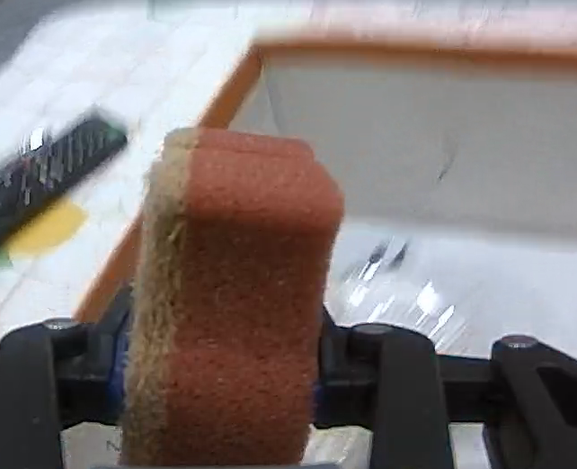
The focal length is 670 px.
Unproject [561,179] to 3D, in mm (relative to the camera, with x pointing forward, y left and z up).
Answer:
(293, -126, 22)

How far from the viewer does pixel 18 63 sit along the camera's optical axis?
55.8 centimetres

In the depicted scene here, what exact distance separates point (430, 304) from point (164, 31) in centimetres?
38.4

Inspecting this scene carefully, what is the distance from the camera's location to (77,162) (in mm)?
430

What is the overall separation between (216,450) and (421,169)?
24.9 cm

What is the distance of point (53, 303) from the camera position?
365mm

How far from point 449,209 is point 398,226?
3.1cm

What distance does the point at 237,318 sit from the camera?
89mm

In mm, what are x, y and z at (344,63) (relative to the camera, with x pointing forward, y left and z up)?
(290, -25, 75)

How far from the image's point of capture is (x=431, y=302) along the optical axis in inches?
10.17

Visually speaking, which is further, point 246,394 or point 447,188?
point 447,188

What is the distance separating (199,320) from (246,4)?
1.661 feet

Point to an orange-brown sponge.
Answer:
(235,296)

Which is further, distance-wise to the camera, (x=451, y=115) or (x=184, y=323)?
(x=451, y=115)

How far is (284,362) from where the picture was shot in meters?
0.091

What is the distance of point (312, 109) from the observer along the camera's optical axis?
315mm

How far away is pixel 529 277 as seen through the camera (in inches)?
12.23

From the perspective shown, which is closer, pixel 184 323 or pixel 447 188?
pixel 184 323
